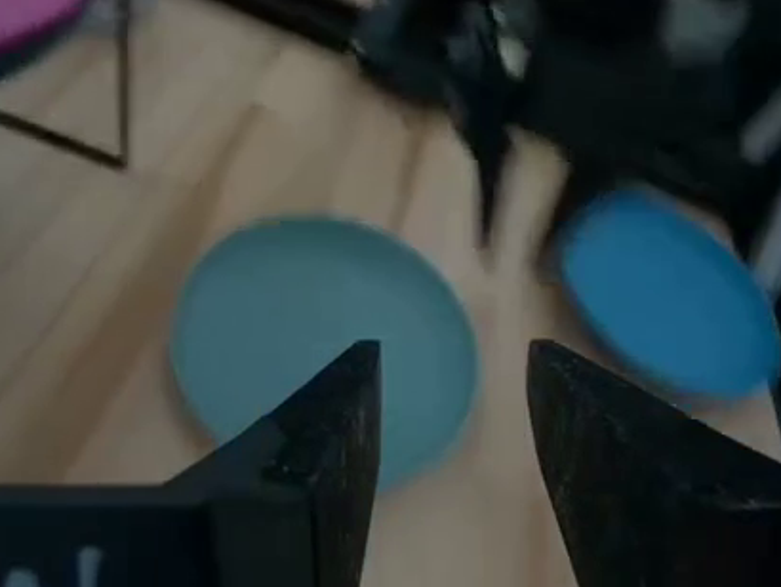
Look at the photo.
Query: fingertips to the teal plate located at [309, 336] under 0.2 meters? (yes/no)
Result: no
